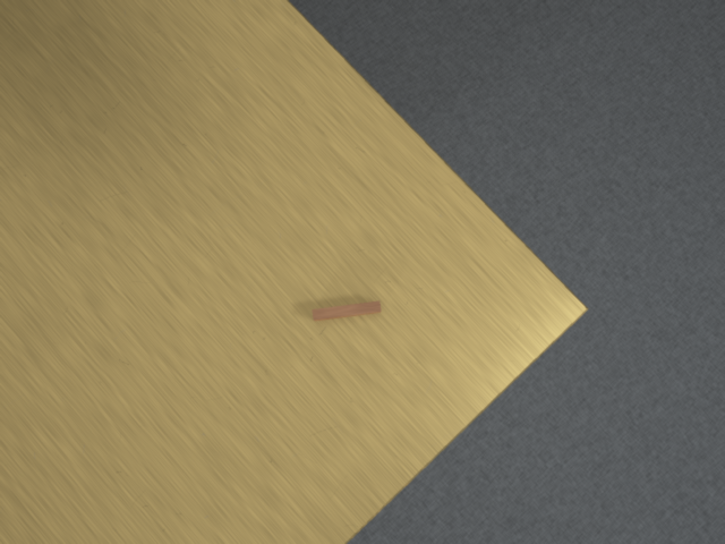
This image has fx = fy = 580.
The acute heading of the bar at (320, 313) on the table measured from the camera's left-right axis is 7°.
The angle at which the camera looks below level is 83°.
